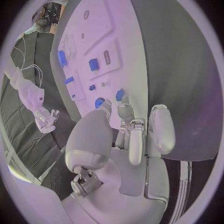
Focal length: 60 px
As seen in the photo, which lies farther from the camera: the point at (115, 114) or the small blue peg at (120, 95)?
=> The point at (115, 114)
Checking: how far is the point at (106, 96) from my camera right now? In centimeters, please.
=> 18.5 cm
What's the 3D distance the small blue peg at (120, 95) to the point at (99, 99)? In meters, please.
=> 0.084 m
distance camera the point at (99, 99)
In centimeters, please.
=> 19.5 cm
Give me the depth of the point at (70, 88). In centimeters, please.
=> 27.0 cm
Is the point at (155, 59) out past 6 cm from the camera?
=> Yes
